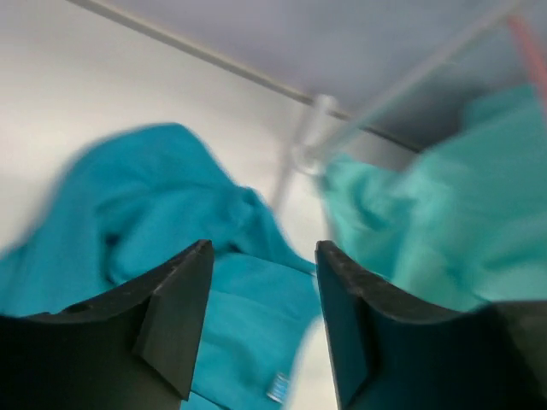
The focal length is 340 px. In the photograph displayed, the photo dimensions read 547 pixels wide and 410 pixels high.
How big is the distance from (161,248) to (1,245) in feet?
0.427

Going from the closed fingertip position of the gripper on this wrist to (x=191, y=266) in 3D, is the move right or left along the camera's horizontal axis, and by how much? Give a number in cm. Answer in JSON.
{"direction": "left", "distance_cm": 2.4}

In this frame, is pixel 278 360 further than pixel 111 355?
Yes

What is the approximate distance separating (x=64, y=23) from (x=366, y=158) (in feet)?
1.730

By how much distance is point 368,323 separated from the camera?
0.072 metres

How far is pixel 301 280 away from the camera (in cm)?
41.5

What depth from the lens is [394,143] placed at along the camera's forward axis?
0.765 m

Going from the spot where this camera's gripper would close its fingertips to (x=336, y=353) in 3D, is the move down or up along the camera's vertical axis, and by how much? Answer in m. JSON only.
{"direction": "down", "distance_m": 0.031}

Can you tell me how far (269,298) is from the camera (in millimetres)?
379

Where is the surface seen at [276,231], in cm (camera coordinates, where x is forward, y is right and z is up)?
(39.3, 0.1, -2.6)

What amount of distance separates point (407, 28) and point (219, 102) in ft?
1.099

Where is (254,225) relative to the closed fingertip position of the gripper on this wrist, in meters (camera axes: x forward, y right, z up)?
(0.236, -0.019, -0.001)

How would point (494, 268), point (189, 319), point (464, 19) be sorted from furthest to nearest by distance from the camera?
1. point (464, 19)
2. point (494, 268)
3. point (189, 319)

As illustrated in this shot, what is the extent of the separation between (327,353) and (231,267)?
0.176 m

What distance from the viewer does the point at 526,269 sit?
410mm

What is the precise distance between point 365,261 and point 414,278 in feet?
0.258

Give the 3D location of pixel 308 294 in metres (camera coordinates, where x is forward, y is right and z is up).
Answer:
(0.421, 0.041, -0.106)

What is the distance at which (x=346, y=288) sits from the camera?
0.301 feet

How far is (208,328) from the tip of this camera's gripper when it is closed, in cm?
20.3

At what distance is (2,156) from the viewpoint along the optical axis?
310 millimetres

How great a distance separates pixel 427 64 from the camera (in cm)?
36.5

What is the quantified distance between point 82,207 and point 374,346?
0.304 meters

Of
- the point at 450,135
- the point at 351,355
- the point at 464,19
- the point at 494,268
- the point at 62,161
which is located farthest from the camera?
the point at 450,135

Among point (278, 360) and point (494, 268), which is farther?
point (494, 268)

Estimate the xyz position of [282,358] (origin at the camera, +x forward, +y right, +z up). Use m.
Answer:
(0.360, 0.007, -0.161)

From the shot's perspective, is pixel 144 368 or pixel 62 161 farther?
pixel 62 161

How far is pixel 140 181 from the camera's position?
0.343 metres
